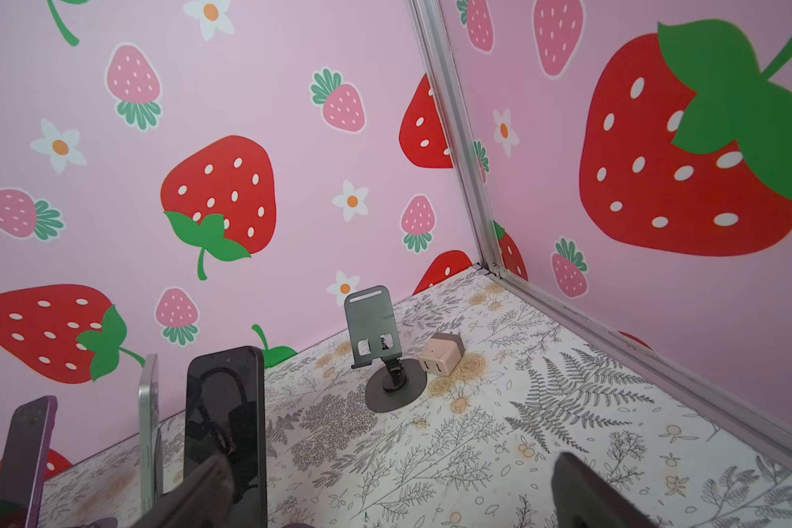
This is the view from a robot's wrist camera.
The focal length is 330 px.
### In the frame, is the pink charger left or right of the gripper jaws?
Right.

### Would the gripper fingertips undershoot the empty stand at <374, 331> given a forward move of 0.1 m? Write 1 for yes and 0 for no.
1

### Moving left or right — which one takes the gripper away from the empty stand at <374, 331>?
Right.

